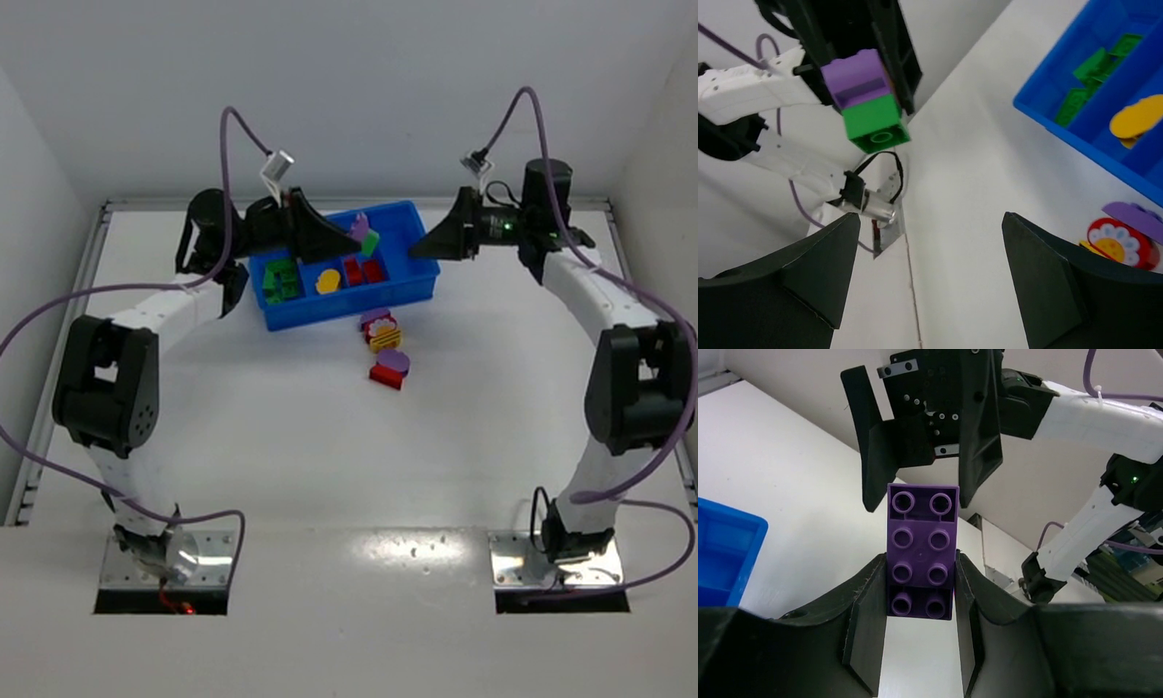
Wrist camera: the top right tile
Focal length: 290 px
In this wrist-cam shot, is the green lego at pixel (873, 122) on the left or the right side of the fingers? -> From what I can see, left.
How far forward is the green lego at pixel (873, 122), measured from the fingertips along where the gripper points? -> I'd say 47 mm.
